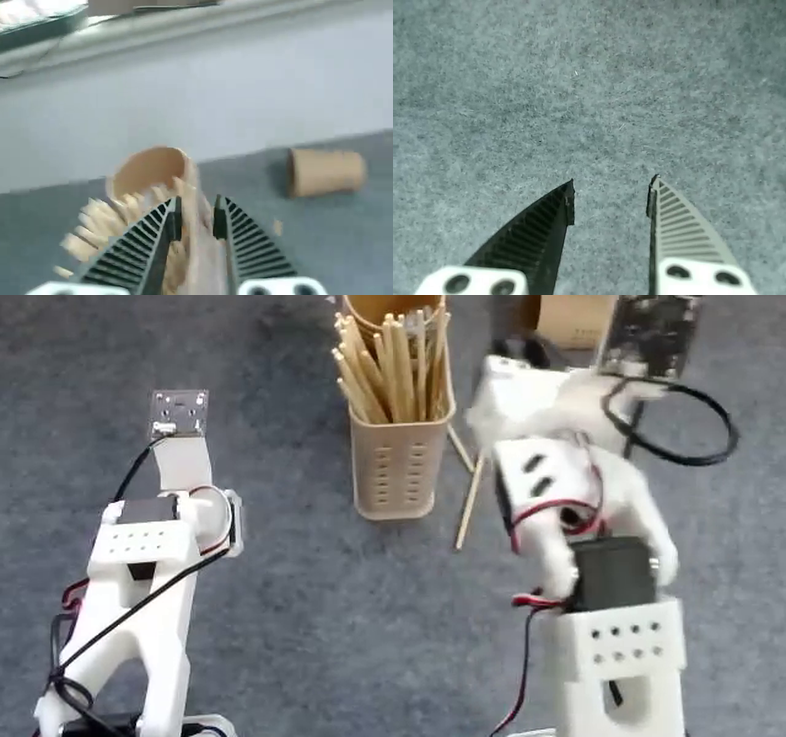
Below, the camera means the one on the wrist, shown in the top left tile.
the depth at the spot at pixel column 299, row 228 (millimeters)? Relative to the camera, the spot at pixel column 299, row 228 sits at a depth of 381mm.
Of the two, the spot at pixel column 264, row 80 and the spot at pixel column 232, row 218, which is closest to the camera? Depth-wise, of the spot at pixel column 264, row 80 and the spot at pixel column 232, row 218, the nearer is the spot at pixel column 232, row 218.
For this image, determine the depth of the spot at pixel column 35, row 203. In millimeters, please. The distance between the camera and the spot at pixel column 35, row 203 comes out to 569mm.
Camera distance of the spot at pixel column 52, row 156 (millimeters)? Along the camera's viewing axis, the spot at pixel column 52, row 156 is 550mm out.
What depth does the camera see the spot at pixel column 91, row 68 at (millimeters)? The distance from the camera to the spot at pixel column 91, row 68 is 428mm.
